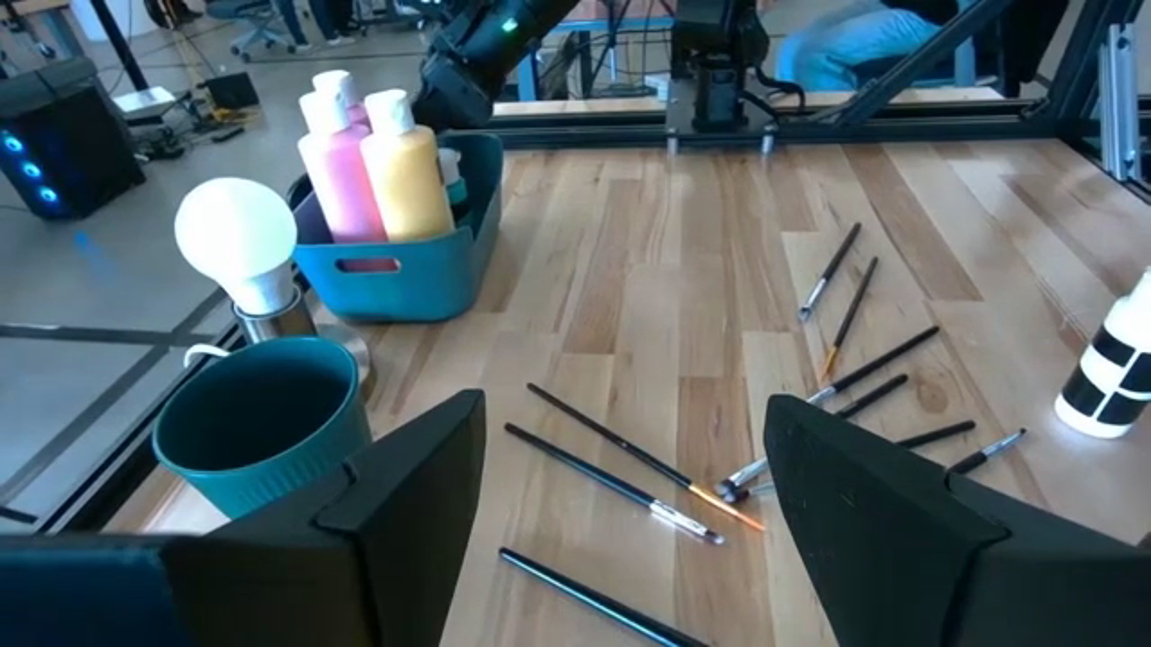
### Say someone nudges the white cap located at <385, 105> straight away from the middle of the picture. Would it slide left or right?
left

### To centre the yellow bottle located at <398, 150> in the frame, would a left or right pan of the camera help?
left

